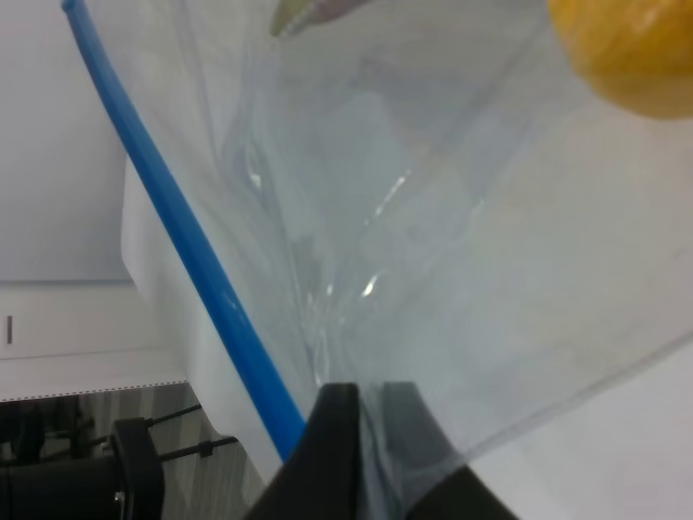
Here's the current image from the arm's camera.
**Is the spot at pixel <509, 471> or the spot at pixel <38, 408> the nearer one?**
The spot at pixel <509, 471>.

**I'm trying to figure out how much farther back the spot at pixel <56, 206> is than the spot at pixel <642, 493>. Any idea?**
709 mm.

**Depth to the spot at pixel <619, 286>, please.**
226 mm.

